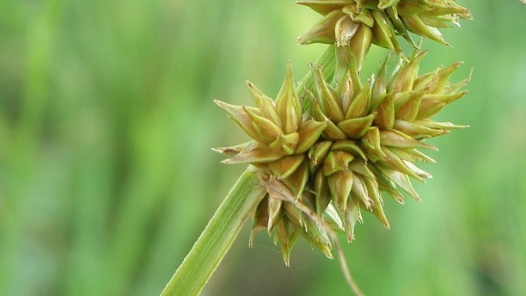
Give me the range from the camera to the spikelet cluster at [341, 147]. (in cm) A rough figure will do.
9 cm
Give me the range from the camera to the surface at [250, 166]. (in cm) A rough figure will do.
9 cm
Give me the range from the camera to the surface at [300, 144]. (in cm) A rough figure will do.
9 cm
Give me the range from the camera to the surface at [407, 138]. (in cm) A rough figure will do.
9 cm
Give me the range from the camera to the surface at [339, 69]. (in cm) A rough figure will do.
9 cm
